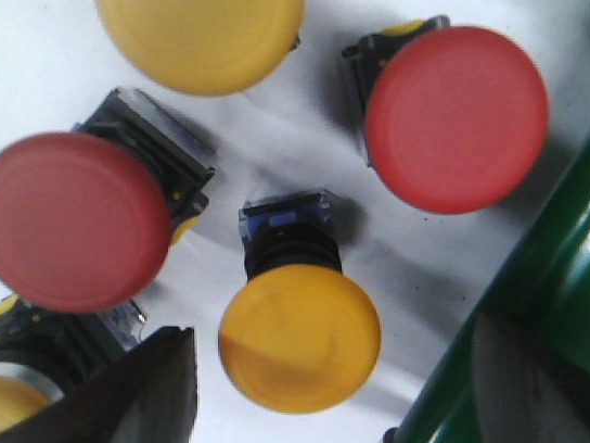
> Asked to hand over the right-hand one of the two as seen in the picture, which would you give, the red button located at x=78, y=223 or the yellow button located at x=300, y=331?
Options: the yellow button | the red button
the yellow button
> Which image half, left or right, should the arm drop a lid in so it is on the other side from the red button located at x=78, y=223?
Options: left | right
right
